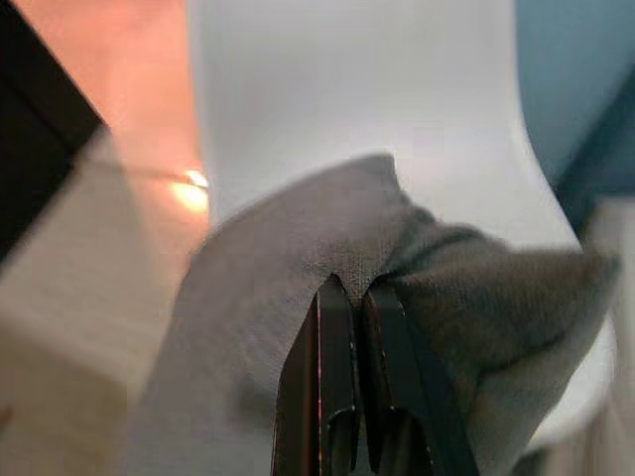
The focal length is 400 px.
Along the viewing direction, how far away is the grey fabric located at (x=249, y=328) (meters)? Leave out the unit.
0.129
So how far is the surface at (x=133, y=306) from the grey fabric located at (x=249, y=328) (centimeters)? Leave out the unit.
85.7
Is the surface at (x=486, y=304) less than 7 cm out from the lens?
no
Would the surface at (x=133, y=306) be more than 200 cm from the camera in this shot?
no
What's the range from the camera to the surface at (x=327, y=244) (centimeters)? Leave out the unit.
12.1
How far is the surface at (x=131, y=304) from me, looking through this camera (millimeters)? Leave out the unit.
888
